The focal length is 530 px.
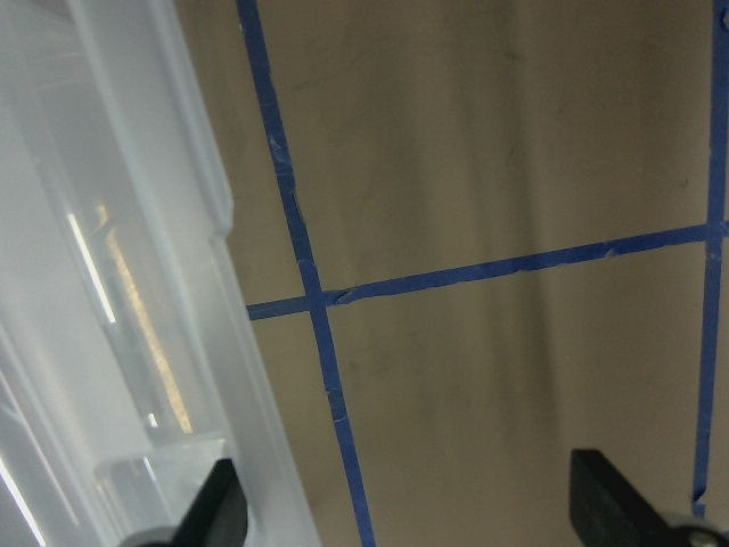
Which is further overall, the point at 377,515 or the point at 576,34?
the point at 377,515

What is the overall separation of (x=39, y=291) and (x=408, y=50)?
240 mm

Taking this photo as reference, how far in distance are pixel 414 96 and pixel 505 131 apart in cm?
5.3

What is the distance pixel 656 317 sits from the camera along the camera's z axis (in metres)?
0.325

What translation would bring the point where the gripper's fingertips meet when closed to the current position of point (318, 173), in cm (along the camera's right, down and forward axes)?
(-3.8, -11.2, 12.9)

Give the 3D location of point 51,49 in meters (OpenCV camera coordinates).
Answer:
(-0.155, -0.110, 0.259)

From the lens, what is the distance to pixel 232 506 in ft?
0.426

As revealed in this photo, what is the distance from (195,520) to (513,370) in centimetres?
25.6

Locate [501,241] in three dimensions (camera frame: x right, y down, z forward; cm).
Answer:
(7.8, -1.9, 30.5)

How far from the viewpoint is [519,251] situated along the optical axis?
1.010 feet

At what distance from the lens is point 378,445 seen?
349 mm

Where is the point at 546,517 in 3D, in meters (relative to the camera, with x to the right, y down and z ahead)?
(0.127, 0.173, 0.375)

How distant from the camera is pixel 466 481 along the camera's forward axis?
36.2 centimetres

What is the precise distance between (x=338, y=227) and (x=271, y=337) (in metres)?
0.080

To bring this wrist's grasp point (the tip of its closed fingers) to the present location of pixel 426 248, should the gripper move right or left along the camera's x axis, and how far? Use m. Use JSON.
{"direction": "right", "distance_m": 0.023}

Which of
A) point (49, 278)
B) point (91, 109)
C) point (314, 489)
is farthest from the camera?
point (314, 489)

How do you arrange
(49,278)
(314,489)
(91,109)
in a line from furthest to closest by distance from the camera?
(314,489), (49,278), (91,109)

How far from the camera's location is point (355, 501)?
364 mm

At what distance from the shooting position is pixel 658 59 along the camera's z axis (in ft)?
0.902

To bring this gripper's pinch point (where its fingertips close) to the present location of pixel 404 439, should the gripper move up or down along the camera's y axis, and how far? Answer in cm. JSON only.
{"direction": "down", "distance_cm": 5.1}

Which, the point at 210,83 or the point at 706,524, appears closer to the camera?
the point at 210,83

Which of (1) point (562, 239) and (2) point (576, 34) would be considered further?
(1) point (562, 239)

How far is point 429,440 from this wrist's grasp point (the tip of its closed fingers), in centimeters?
19.9

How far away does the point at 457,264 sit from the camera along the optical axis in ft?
1.014

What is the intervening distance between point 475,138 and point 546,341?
0.133 meters

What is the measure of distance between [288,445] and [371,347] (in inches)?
3.50

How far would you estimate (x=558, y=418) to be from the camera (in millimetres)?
347
